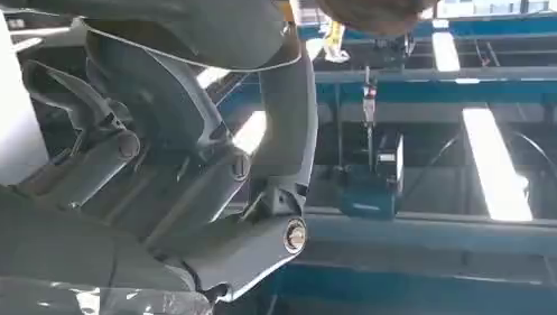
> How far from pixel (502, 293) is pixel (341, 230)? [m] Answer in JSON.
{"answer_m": 0.68}
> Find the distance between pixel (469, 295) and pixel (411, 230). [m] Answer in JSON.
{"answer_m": 0.33}
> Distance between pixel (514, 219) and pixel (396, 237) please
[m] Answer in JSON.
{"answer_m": 0.47}
